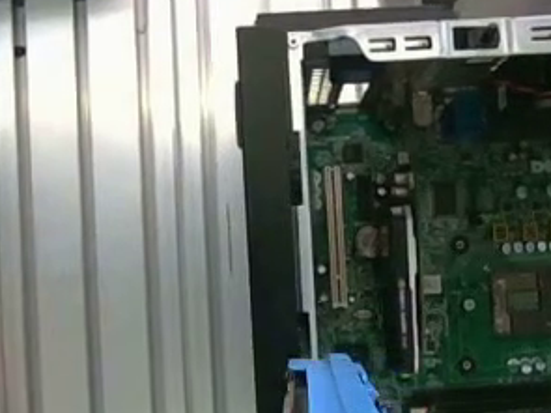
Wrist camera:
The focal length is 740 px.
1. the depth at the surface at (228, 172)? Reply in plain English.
48.4 cm from the camera.
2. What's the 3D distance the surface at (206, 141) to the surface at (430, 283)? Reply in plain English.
About 17.0 cm, straight-line.
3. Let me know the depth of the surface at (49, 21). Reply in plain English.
About 49.4 cm.
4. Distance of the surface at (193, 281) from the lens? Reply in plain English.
Depth: 47.9 cm.
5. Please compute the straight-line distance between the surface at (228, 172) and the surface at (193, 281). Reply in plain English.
Straight line: 7.4 cm.
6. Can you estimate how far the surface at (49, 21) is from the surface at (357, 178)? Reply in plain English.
Somewhere around 22.6 cm.
